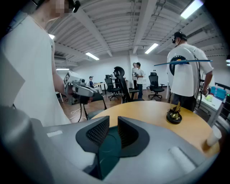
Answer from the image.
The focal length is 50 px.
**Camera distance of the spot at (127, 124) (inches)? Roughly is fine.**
about 3 in

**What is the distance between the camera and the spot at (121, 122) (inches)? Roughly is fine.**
about 4 in

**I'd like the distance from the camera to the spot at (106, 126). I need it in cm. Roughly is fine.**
about 10 cm

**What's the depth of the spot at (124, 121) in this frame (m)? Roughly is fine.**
about 0.08 m

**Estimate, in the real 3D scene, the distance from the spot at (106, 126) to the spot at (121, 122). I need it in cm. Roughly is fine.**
about 3 cm

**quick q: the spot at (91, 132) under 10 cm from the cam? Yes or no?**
yes

